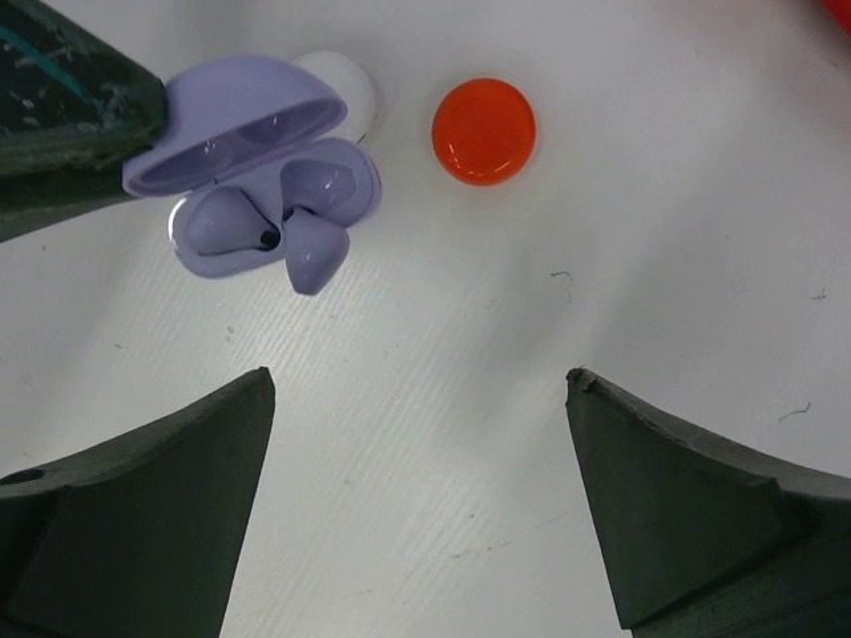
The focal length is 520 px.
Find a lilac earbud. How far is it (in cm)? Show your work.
Pixel: (317, 242)
Edge pixels: (292, 285), (324, 219)
Apparent size = sqrt((324 - 292)**2 + (285 - 219)**2) = 73 px
True size ~ 1.6 cm
Distance = focal length * true size / apparent size = 520 * 1.6 / 73 = 11.4 cm
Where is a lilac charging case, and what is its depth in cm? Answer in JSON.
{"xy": [275, 192], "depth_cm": 11.1}
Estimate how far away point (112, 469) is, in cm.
7.7
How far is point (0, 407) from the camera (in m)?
0.300
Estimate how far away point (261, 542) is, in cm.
29.2
